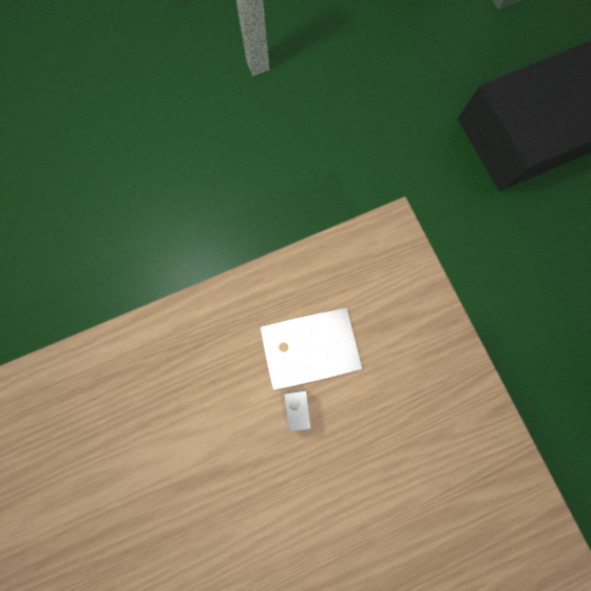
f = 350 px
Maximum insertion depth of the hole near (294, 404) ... 1.8 cm
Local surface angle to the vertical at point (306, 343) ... 90°
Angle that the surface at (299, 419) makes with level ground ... 0°
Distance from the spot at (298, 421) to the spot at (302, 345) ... 13.3 cm
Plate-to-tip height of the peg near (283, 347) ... 1.9 cm
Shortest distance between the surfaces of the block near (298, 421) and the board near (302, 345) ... 0.8 cm
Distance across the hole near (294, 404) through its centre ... 1.9 cm
